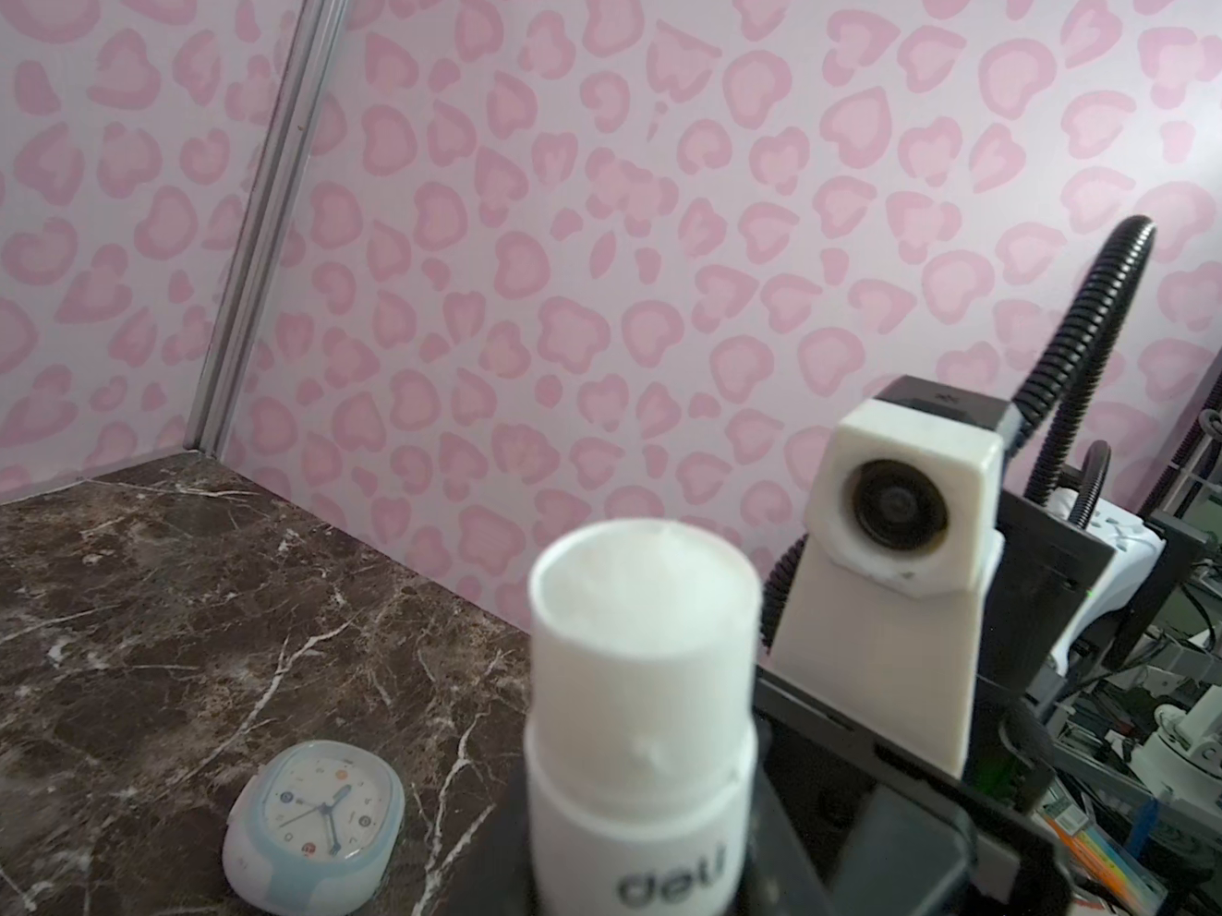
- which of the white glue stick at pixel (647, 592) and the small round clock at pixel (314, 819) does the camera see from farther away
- the small round clock
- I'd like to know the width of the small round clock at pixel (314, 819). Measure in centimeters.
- around 9.8 centimeters
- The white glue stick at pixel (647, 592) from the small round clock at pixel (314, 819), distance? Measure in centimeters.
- around 44.9 centimeters
